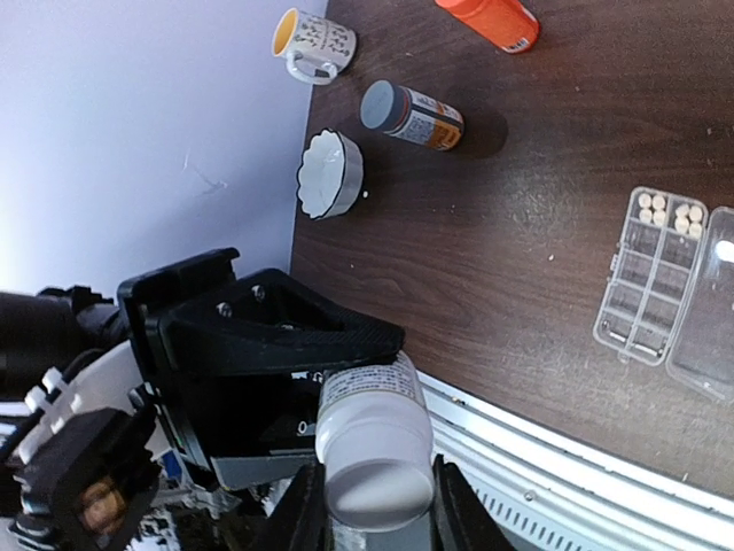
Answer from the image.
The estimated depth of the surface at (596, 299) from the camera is 29.1 centimeters.
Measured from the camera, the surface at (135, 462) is 9.8 centimeters away.
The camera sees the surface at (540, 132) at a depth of 33.4 centimeters.
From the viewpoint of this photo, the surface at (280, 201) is 76.1 centimeters away.
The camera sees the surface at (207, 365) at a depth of 12.3 centimeters.
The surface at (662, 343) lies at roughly 24.0 centimeters from the camera.
